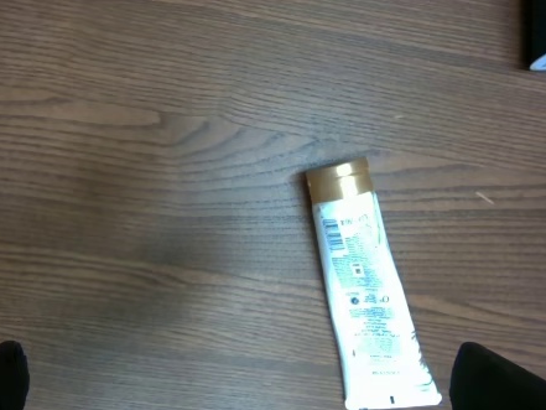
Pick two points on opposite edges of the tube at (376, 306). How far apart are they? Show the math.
Physical size: about 20.1 cm
Edge pixels: (352, 161), (394, 408)
Apparent size = sqrt((394 - 352)^2 + (408 - 161)^2) = 251 px
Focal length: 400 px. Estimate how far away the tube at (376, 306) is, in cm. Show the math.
Depth = focal length * physical size / apparent size = 400 * 20.1 / 251 = 32.0 cm
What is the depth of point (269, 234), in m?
0.339
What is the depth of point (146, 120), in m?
0.325
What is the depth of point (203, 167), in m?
0.331
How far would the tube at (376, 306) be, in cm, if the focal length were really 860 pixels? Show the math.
Depth = focal length * physical size / apparent size = 860 * 20.1 / 251 = 68.9 cm
